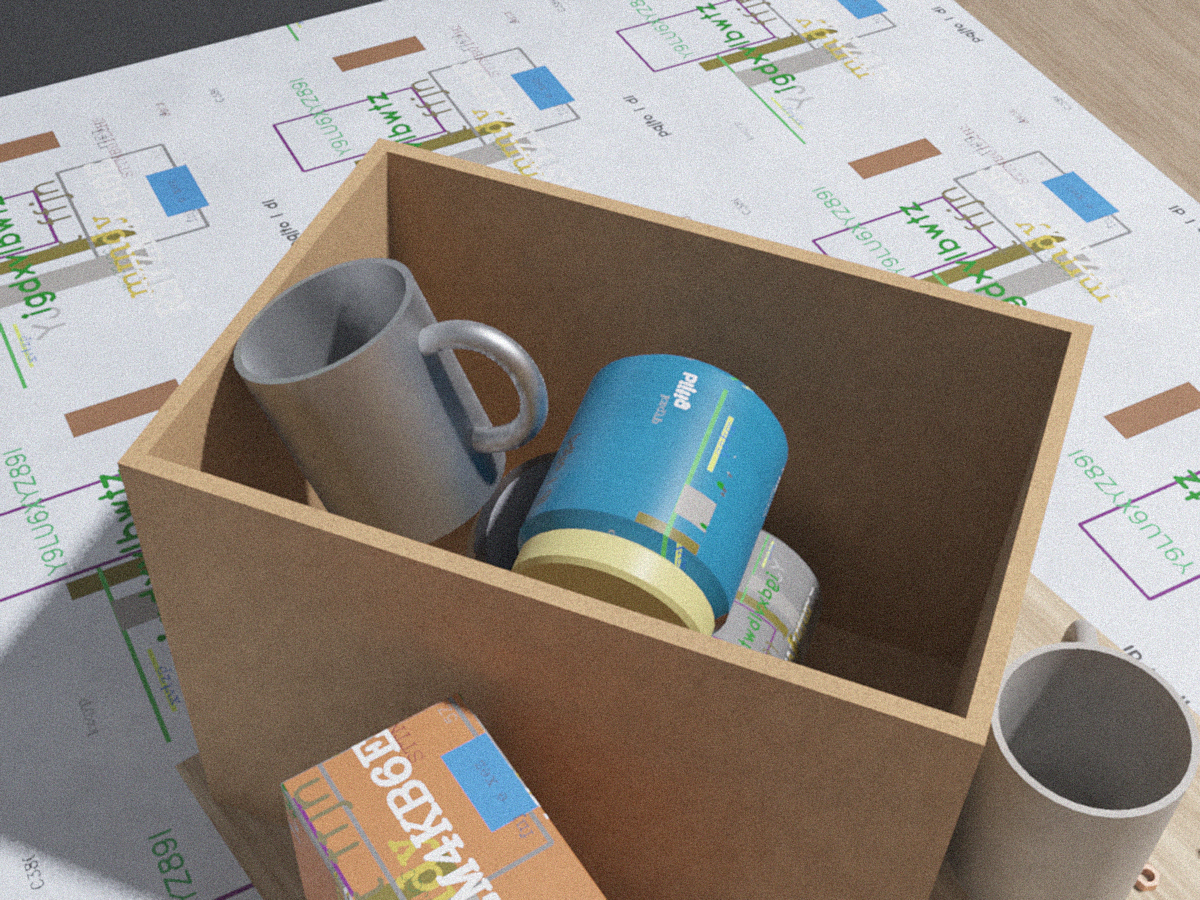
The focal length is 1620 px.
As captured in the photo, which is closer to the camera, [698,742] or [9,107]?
[698,742]

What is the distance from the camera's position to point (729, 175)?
1.029 m

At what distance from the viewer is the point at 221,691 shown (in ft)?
2.105

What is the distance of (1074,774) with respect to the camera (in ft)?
2.371

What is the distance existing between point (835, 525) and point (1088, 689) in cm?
13.0

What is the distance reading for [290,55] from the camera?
43.57 inches

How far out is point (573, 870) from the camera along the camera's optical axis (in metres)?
0.517

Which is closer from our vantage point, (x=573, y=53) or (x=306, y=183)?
(x=306, y=183)

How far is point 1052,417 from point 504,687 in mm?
217

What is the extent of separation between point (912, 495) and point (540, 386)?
0.205 m

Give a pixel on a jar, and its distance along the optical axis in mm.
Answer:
(657, 492), 572 mm

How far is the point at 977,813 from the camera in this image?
66.3 centimetres

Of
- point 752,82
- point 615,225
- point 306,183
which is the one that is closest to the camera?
point 615,225

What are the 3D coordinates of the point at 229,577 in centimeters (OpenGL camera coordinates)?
(-13.2, -4.5, -57.9)

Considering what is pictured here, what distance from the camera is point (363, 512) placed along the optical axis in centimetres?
59.8

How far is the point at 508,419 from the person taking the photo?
0.767 meters

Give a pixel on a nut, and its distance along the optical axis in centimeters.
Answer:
(1153, 877), 69.8 centimeters

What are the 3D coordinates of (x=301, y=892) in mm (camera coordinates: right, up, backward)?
(-126, -187, -686)

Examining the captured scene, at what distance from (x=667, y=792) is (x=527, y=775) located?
0.189 feet
